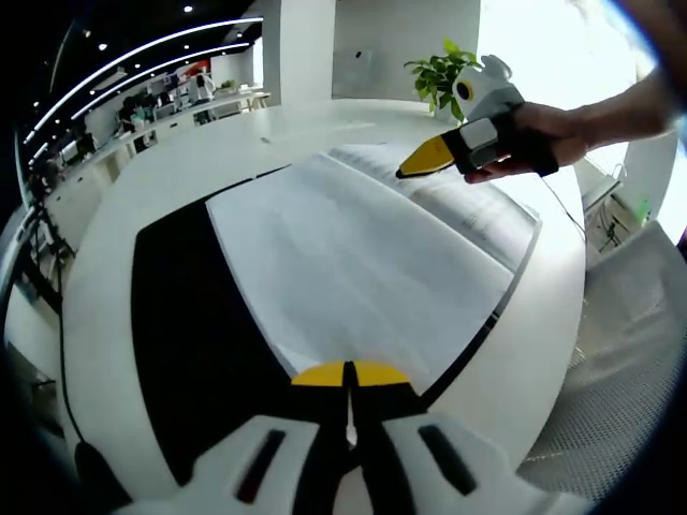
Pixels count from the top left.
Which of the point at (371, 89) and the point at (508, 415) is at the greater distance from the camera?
The point at (371, 89).
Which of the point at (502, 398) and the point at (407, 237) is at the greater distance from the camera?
The point at (407, 237).
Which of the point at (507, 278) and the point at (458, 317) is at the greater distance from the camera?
The point at (507, 278).
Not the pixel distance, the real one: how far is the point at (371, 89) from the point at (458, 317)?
About 342.2 cm.
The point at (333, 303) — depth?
About 15.1 cm.
